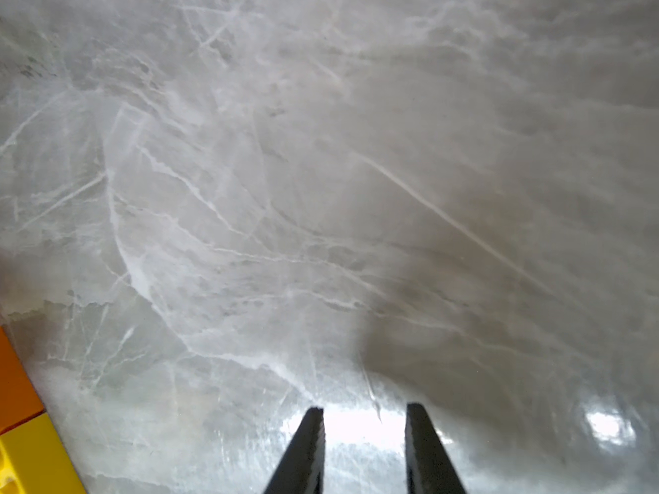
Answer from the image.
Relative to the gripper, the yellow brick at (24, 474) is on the left.
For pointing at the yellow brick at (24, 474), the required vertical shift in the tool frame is down.
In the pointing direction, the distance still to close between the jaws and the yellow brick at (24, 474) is 27 millimeters.
